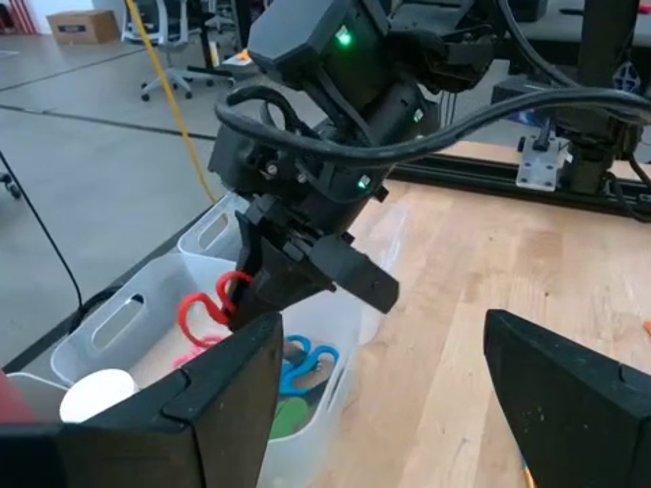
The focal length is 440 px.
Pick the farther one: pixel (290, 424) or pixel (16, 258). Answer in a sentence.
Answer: That's pixel (16, 258).
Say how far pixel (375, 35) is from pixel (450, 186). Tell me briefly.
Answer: roughly 0.415 m
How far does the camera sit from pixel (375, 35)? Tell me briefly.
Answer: Looks like 0.246 m.
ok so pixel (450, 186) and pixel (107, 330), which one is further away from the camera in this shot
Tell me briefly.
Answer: Pixel (450, 186).
